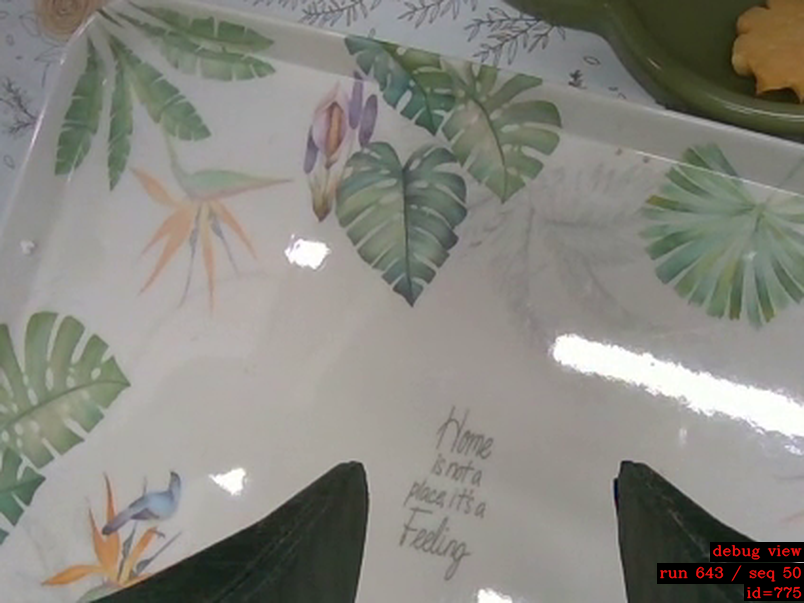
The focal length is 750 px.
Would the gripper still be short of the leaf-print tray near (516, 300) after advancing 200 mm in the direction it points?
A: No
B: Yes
A
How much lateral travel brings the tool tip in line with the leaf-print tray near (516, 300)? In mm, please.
right 8 mm
